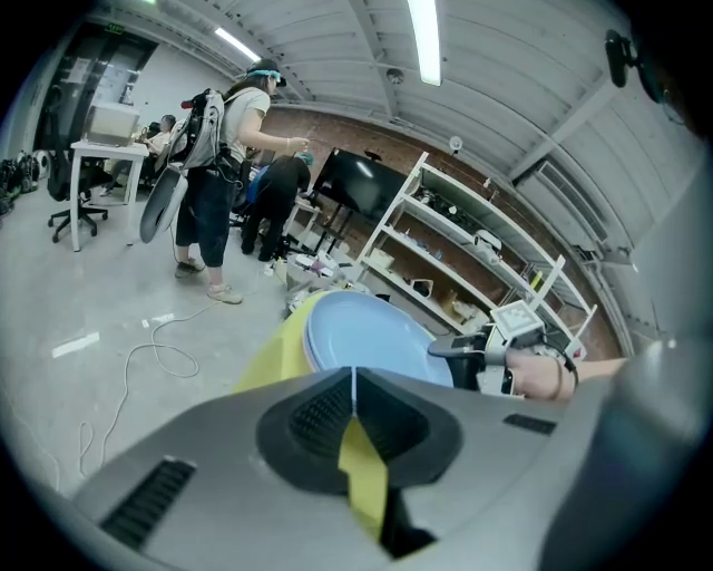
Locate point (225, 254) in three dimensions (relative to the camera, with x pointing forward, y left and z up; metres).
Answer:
(1.477, 1.342, 0.314)

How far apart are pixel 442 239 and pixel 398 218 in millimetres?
706

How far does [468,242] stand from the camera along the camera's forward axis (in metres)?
1.638

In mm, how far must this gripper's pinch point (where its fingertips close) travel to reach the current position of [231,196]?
1192

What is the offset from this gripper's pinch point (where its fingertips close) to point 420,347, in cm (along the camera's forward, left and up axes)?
(19.9, -12.1, -7.0)

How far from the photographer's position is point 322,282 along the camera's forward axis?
139.1 cm

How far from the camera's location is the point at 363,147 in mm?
2318

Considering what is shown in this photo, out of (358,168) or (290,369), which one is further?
(358,168)

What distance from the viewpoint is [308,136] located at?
101.62 inches

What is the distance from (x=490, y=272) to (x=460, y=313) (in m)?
0.975

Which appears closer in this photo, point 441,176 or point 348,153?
point 441,176

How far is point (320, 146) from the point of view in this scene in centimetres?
254.3

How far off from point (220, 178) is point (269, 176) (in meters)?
0.936

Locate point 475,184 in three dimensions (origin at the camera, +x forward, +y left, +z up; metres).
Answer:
(1.874, -1.704, 1.429)

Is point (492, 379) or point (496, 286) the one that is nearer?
point (492, 379)

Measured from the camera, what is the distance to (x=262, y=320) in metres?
1.128

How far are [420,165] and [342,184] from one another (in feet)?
3.441

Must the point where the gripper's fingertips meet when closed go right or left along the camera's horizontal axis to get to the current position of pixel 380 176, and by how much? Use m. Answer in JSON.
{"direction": "right", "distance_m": 0.314}

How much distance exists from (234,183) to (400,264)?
2168 mm

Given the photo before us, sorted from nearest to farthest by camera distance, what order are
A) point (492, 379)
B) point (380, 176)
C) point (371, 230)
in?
1. point (492, 379)
2. point (380, 176)
3. point (371, 230)

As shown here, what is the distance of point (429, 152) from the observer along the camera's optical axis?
2.016m

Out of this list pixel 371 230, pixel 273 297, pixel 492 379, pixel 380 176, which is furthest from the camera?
pixel 371 230

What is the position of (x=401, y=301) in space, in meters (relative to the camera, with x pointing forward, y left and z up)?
(2.470, -0.701, -0.251)

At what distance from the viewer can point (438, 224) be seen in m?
1.846

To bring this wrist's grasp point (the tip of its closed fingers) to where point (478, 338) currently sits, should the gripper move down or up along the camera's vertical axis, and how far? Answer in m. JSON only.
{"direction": "down", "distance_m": 0.032}

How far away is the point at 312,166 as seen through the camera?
263.9cm

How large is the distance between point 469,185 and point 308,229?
2578mm
